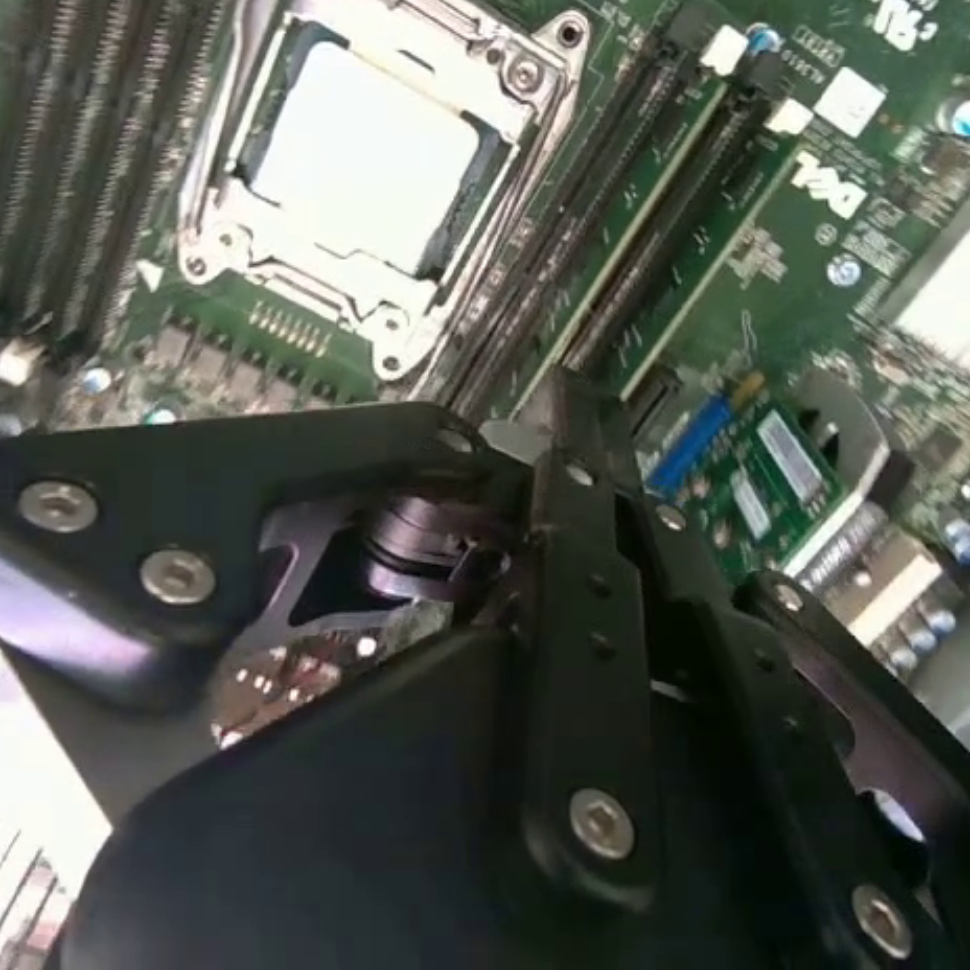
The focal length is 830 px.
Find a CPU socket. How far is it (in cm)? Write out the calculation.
Location: (383, 132)
Opposite edges: (209, 114), (523, 209)
Size in the image = √((523 - 209)² + (209 - 114)²) = 328 px
Physical size ≈ 7.8 cm
Distance = focal length × physical size / size in the image = 830 × 7.8 / 328 = 19.7 cm
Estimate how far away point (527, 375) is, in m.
0.23
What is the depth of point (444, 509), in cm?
11.7
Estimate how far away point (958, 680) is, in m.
0.27
